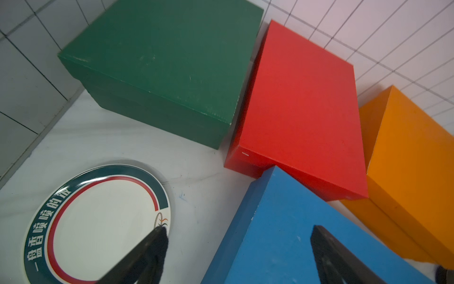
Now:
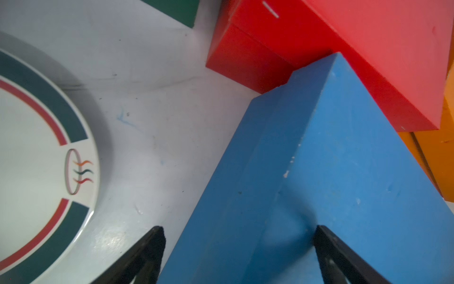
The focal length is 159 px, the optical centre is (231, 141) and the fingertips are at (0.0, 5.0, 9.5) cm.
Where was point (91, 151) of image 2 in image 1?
[168, 213]
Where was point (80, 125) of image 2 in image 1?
[166, 200]
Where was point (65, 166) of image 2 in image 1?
[155, 221]
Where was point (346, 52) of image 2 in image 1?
[280, 165]
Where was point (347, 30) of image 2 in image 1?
[278, 156]
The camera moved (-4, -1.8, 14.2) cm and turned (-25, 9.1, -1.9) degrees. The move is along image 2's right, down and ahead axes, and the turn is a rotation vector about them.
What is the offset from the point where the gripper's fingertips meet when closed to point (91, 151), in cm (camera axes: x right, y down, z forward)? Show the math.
Same point in image 1: (168, 213)
Lens distortion: small
Corrected for the turn = (168, 213) rotated by (25, -9.1, 1.9) degrees = (143, 139)
Parallax in x = 143 - 91 = 52 px
Pixels from centre = 143 - 231 = -88 px
Depth = (focal length × move right - pixels from centre × move ahead) / parallax = (159 × (-4) - (-88) × 14.2) / 52 = (-636 - (-1249.6)) / 52 = 613.6 / 52 = 11.8 cm
Right of the camera = (x - centre x) × depth / focal length = (91 - 231) × 11.8 / 159 = -10.4 cm
Down from the camera = (y - centre y) × depth / focal length = (151 - 141) × 11.8 / 159 = 0.7 cm
From the fingertips = (right, down, depth) - fingertips = (-10.4, 0.7, 11.8) - (0.0, 5.0, 9.5) = (-10.4, -4.3, 2.3) cm
Is that point where the fingertips would close? no
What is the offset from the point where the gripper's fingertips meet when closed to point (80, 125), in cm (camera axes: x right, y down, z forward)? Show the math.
Same point in image 1: (166, 200)
Lens distortion: small
Corrected for the turn = (166, 200) rotated by (25, -9.1, 1.9) degrees = (138, 127)
Parallax in x = 138 - 80 = 58 px
Pixels from centre = 138 - 231 = -93 px
Depth = (focal length × move right - pixels from centre × move ahead) / parallax = (159 × (-4) - (-93) × 14.2) / 58 = (-636 - (-1320.6)) / 58 = 684.6 / 58 = 11.8 cm
Right of the camera = (x - centre x) × depth / focal length = (80 - 231) × 11.8 / 159 = -11.2 cm
Down from the camera = (y - centre y) × depth / focal length = (125 - 141) × 11.8 / 159 = -1.2 cm
From the fingertips = (right, down, depth) - fingertips = (-11.2, -1.2, 11.8) - (0.0, 5.0, 9.5) = (-11.2, -6.2, 2.3) cm
Is that point where the fingertips would close? no
